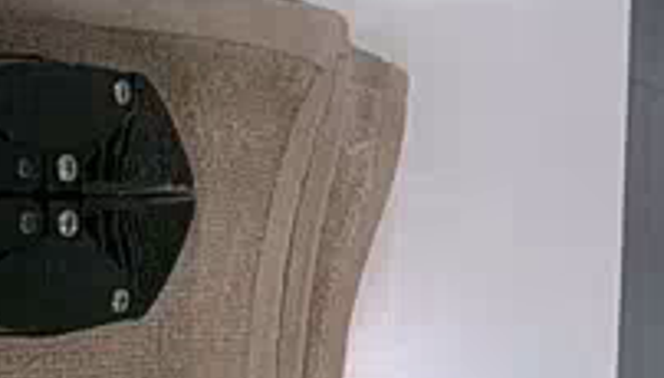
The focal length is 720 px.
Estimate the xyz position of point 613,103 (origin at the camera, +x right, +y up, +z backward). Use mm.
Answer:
(153, 47, -372)

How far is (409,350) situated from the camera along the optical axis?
0.303 m

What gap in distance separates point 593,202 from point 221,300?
218mm

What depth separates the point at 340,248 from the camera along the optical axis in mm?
257

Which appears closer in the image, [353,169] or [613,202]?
[353,169]

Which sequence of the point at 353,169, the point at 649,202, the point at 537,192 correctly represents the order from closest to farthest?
the point at 353,169 < the point at 537,192 < the point at 649,202

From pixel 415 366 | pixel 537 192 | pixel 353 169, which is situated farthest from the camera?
pixel 537 192

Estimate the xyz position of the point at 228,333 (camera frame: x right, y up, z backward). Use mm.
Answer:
(-32, -46, -232)

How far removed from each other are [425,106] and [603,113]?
0.397ft

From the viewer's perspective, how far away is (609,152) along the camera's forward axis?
0.371 meters

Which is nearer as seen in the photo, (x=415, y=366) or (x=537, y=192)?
(x=415, y=366)

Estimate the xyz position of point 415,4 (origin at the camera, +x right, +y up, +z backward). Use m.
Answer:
(0.037, 0.079, -0.305)

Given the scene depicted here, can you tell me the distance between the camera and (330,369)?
257 millimetres

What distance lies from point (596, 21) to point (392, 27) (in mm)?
137

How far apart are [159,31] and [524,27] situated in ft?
0.632

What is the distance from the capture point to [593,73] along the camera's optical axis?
364 mm

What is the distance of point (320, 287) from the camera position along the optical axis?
0.255 m

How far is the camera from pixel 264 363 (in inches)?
9.35

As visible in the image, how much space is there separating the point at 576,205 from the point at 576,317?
5.8cm

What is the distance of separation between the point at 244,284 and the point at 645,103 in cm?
165.3

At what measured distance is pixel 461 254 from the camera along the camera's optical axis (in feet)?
1.040

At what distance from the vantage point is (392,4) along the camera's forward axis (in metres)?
0.299
